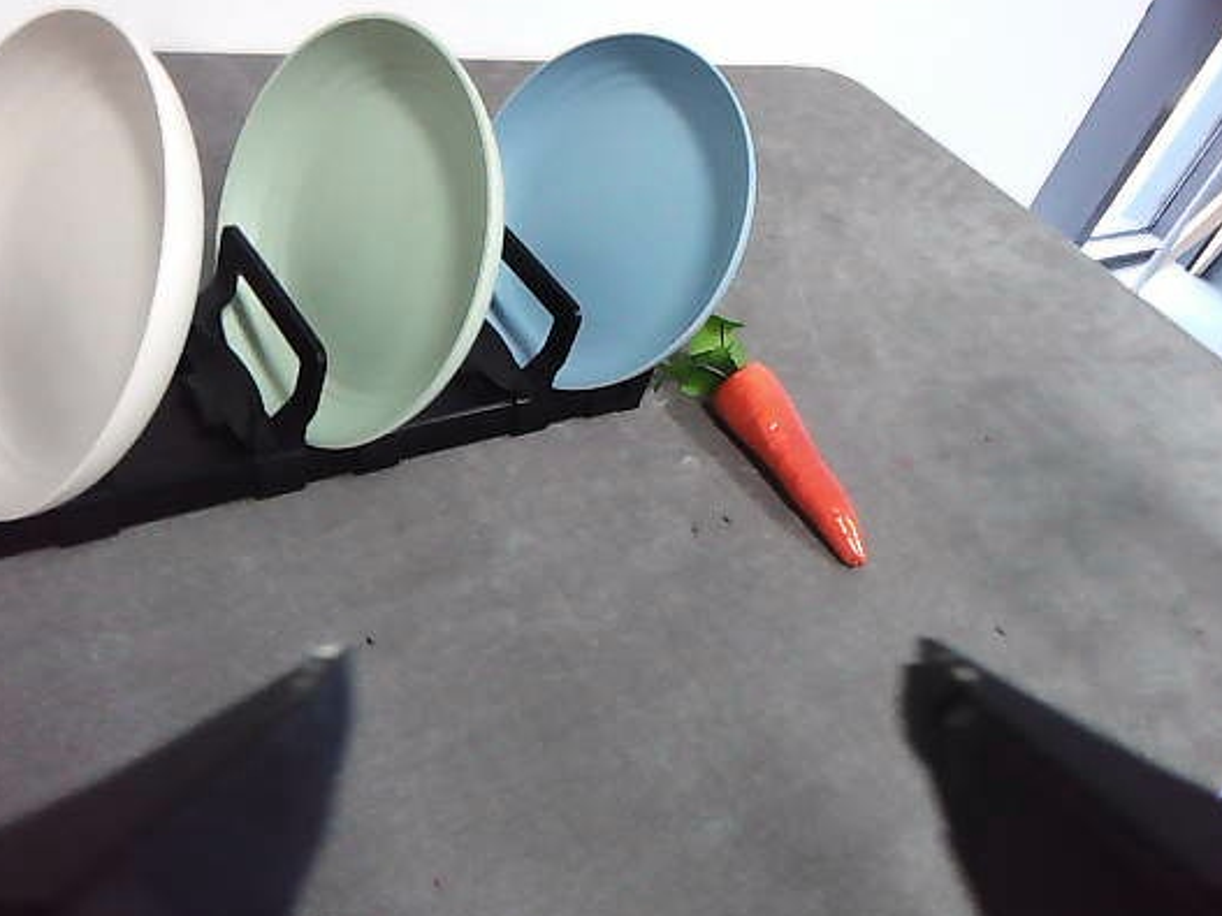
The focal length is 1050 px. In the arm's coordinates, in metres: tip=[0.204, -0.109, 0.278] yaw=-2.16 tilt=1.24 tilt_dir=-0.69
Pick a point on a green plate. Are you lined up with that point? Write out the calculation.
Green plate: pixel (362, 179)
Where the gripper would land if it went straight down: below the image
Gap right in the image: about -0.091 m
Gap up in the image: about 0.399 m
Image right, in the arm's axes = (cos(yaw), sin(yaw)) = (cos(-2.16), sin(-2.16)) = (-0.556, -0.831)
Image up, in the arm's axes = (-sin(yaw), cos(yaw)) = (0.831, -0.556)
Move = gap right * image right + gap up * image up = -0.091 * (-0.556, -0.831) + 0.399 * (0.831, -0.556) = (0.382, -0.146) m
New position = tip + move = (0.204, -0.109) + (0.382, -0.146) = (0.586, -0.255) m
Distance to move = sqrt(0.382^2 + (-0.146)^2) = 0.409 m
Lined up (within 0.02 m)? 0.409 >= 0.02, so no
